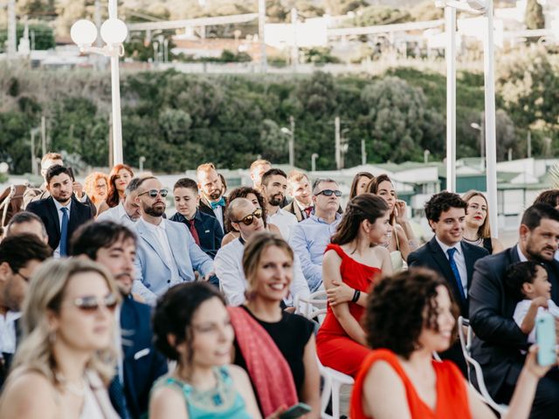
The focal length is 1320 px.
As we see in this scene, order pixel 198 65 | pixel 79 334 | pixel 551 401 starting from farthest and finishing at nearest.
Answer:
pixel 198 65 > pixel 551 401 > pixel 79 334

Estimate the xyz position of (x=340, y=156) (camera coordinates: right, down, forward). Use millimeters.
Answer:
(3292, -2866, 71503)

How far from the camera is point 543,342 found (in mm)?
4192

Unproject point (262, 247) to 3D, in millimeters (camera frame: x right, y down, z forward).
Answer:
(-69, 155, 5369)

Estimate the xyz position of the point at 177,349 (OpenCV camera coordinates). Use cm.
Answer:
(-32, 44, 418)

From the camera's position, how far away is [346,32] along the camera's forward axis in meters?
77.9

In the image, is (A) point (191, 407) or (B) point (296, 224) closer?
(A) point (191, 407)

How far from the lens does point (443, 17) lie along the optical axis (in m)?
78.8

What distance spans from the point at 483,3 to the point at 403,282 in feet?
35.9

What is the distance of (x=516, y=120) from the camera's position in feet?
233

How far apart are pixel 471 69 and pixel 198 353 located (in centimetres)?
6951

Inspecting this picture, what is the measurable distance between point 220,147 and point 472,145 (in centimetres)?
1381

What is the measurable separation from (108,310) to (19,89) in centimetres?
6502

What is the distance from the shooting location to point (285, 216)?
36.1ft

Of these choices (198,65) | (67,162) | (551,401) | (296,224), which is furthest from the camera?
(198,65)

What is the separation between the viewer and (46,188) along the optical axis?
11.2 metres

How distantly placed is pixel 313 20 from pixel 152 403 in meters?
74.1

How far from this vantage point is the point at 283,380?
4971mm

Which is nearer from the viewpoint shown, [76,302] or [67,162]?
[76,302]

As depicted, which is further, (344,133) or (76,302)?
(344,133)

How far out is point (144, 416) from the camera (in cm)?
469

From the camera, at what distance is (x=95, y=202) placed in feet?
44.5

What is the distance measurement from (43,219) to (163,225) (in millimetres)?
2285
